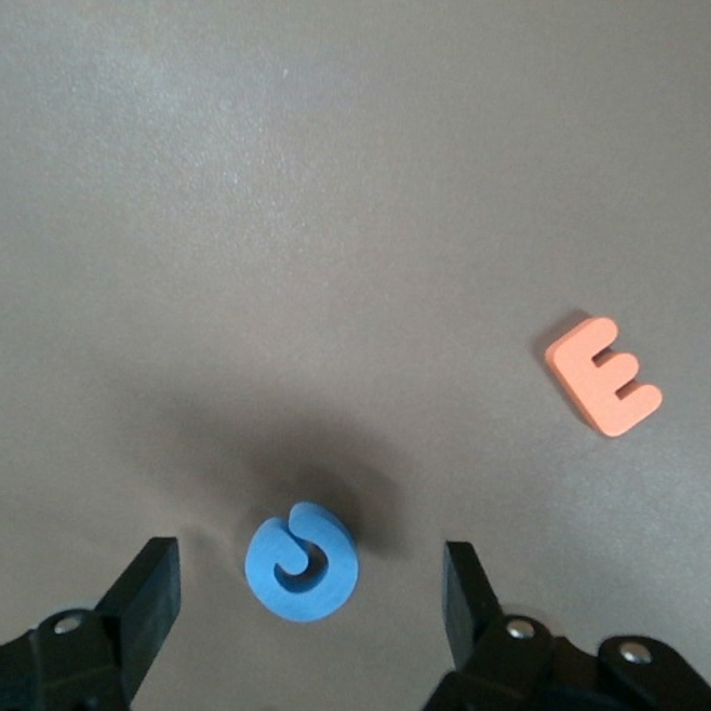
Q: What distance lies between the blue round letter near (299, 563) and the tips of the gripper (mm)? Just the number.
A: 5
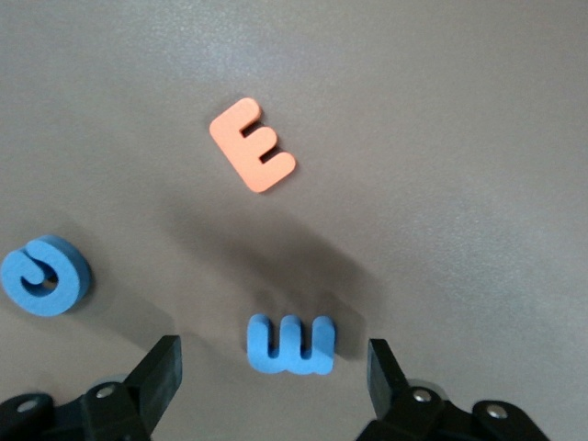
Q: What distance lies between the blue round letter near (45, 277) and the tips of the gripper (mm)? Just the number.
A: 103
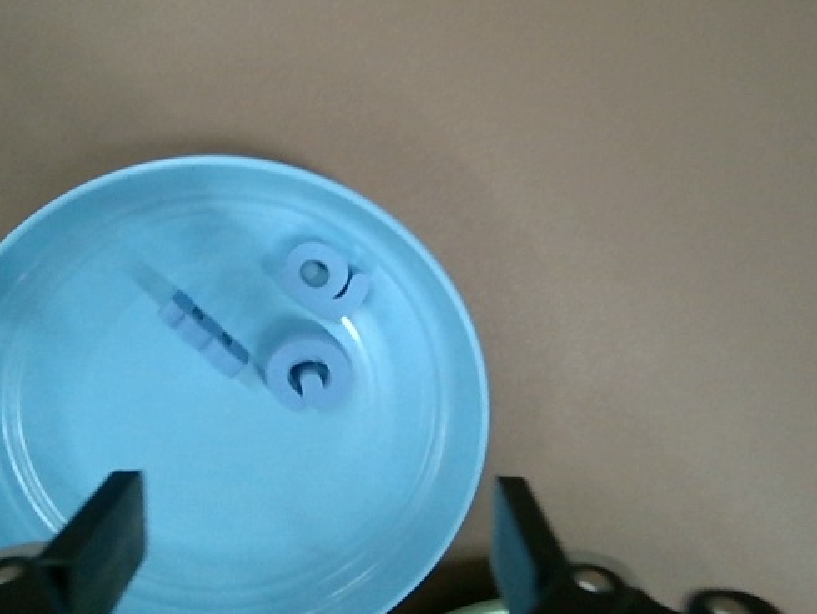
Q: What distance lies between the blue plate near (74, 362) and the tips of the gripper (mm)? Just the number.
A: 124
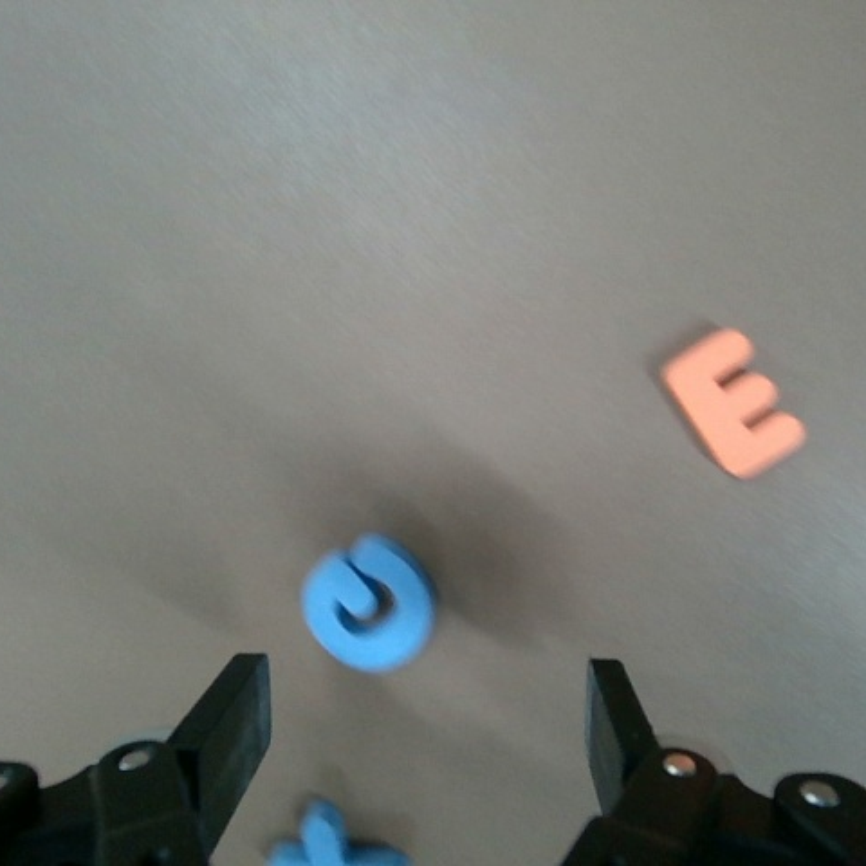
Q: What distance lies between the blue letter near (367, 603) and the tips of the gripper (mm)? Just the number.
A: 29
